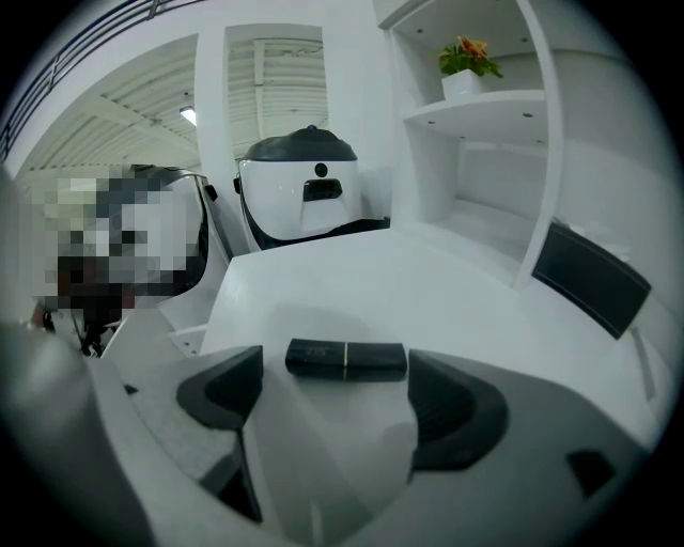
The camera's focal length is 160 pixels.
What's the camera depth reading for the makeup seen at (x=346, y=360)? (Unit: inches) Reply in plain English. Looks like 3.4 inches.
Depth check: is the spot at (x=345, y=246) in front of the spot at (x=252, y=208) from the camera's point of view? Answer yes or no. yes
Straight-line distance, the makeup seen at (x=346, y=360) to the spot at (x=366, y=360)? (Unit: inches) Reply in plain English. About 0.4 inches.
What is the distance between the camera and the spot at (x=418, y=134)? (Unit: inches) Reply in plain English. About 10.0 inches.
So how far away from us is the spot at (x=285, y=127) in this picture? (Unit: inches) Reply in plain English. Roughly 120.1 inches from the viewpoint.
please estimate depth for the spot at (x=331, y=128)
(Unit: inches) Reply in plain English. About 38.0 inches from the camera.
